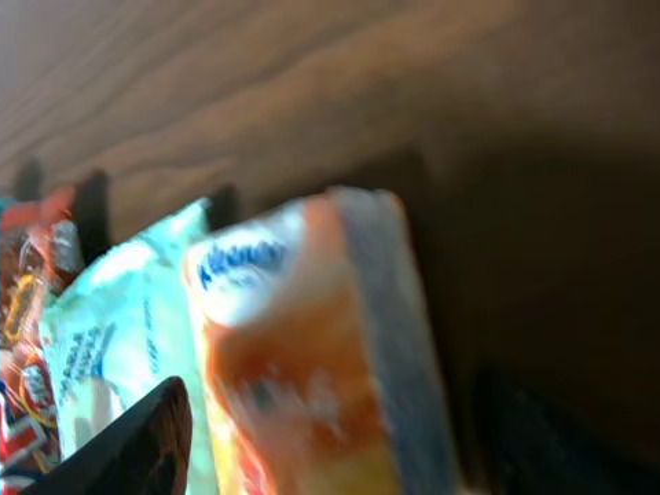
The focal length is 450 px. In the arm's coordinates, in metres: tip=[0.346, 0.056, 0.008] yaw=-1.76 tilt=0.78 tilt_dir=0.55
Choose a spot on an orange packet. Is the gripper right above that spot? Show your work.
Orange packet: pixel (312, 359)
Going straight down, the gripper lands at: (319, 409)
Offset right in the picture ≈ 0.003 m
Offset up in the picture ≈ 0.012 m
Picture right, in the arm's axes = (cos(yaw), sin(yaw)) = (cos(-1.76), sin(-1.76)) = (-0.188, -0.982)
Picture up, in the arm's axes = (-sin(yaw), cos(yaw)) = (0.982, -0.188)
Move = offset right × picture right + offset up × picture up = 0.003 × (-0.188, -0.982) + 0.012 × (0.982, -0.188) = (0.011, -0.005) m
Goal = tip + move = (0.346, 0.056) + (0.011, -0.005) = (0.357, 0.051) m
Distance to move = √(0.011² + (-0.005)²) = 0.012 m
Lined up (within 0.02 m)? 0.012 < 0.02, so yes
